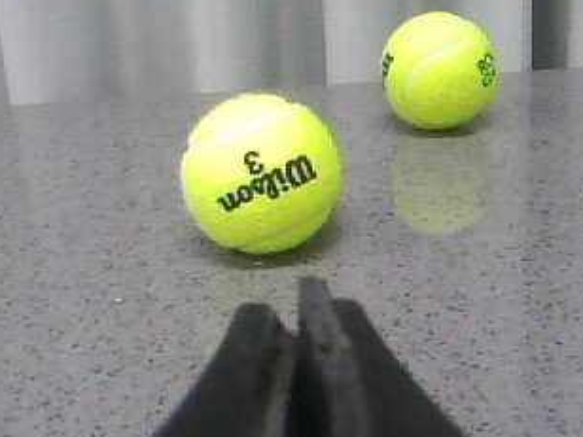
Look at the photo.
i need the depth for point x=424, y=52
I need it in inches. Number only.
Answer: 20.3
Which is closer to where the photo was taken from, point x=347, y=193 or point x=487, y=63?
Answer: point x=347, y=193
Estimate how far from the lens point x=445, y=337 is. I need it in inches. Number only.
Answer: 12.8
